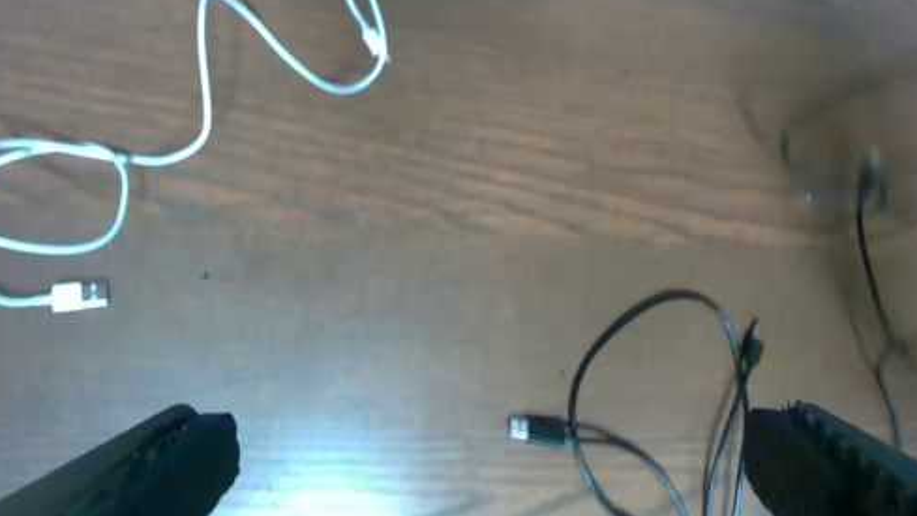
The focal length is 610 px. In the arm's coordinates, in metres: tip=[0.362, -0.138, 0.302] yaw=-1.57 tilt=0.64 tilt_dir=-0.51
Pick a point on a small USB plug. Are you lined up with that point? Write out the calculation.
Small USB plug: at (79, 295)
Spot straight below the gripper: (322, 321)
Error right in the image ≈ -0.134 m
Error up in the image ≈ 0.015 m
Image right, in the arm's axes = (cos(yaw), sin(yaw)) = (cos(-1.57), sin(-1.57)) = (0.001, -1.000)
Image up, in the arm's axes = (-sin(yaw), cos(yaw)) = (1.000, 0.001)
Move = error right × image right + error up × image up = -0.134 × (0.001, -1.000) + 0.015 × (1.000, 0.001) = (0.015, 0.134) m
Target = tip + move = (0.362, -0.138) + (0.015, 0.134) = (0.377, -0.004) m
Length of the move = √(0.015² + 0.134²) = 0.135 m
Lined up (within 0.02 m)? 0.135 ≥ 0.02, so no
